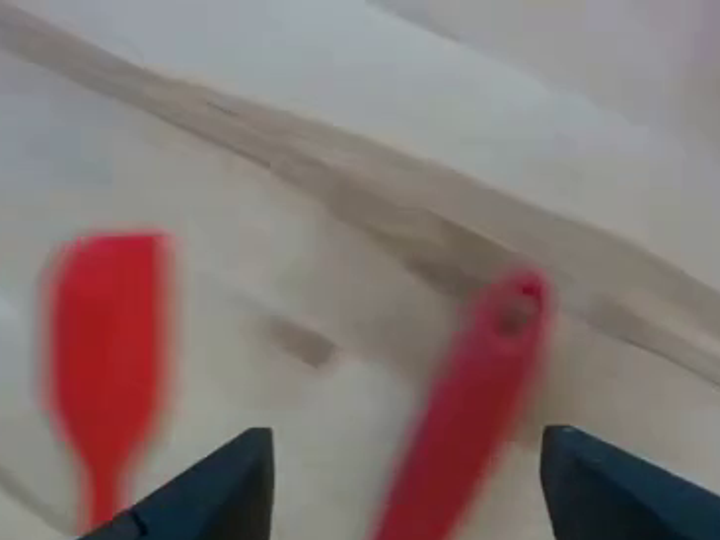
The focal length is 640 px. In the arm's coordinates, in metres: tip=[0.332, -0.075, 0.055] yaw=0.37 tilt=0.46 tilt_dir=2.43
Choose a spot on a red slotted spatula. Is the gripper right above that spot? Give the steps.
Red slotted spatula: at (442, 470)
Going straight down, the gripper lands at: (452, 435)
Gap right in the picture ≈ -0.003 m
Gap up in the picture ≈ -0.008 m
Picture right, in the arm's axes = (cos(yaw), sin(yaw)) = (cos(0.37), sin(0.37)) = (0.932, 0.362)
Picture up, in the arm's axes = (-sin(yaw), cos(yaw)) = (-0.362, 0.932)
Move = gap right · picture right + gap up · picture up = -0.003 · (0.932, 0.362) + (-0.008) · (-0.362, 0.932) = (0.000, -0.009) m
Goal = tip + move = (0.332, -0.075) + (0.000, -0.009) = (0.332, -0.084) m
Distance to move = √(0.000² + (-0.009)²) = 0.009 m
Lined up (within 0.02 m)? 0.009 < 0.02, so yes
